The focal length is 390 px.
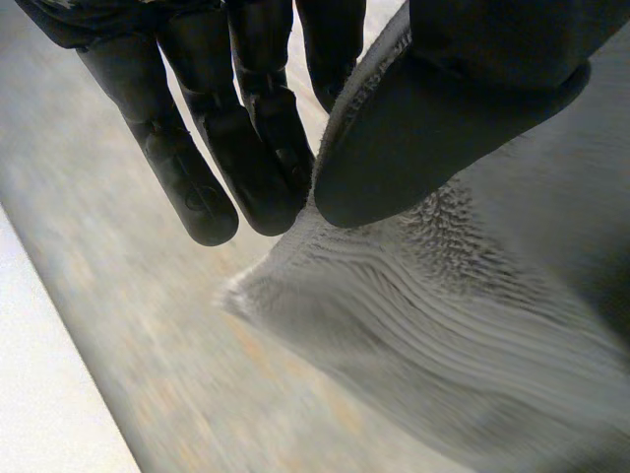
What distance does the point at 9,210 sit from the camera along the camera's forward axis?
2.543 ft

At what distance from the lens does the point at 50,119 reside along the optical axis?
0.824m

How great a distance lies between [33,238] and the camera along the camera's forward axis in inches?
29.05

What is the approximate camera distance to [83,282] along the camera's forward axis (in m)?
0.679

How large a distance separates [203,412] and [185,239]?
270 millimetres

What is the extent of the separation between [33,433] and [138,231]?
1.067ft

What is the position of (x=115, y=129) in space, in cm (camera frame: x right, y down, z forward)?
(-39.7, -21.8, 76.1)

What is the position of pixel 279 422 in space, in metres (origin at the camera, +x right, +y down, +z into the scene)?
(-0.050, 0.245, 0.517)

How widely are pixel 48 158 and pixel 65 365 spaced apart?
17.48 inches

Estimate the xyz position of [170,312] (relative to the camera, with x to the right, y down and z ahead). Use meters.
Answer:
(-0.231, 0.117, 0.614)

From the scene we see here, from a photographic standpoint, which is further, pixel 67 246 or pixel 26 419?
pixel 67 246

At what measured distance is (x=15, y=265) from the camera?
2.219 ft

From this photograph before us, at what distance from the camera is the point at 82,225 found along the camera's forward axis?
2.352 feet

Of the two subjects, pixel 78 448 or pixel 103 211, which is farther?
pixel 103 211

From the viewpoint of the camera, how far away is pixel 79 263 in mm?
692

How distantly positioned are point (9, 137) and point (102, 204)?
34.4 cm

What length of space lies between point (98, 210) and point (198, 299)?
0.287 m

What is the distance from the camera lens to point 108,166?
740 mm

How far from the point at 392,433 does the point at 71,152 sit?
0.785 m

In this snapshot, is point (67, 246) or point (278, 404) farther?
point (67, 246)

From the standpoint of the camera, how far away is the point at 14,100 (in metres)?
0.877
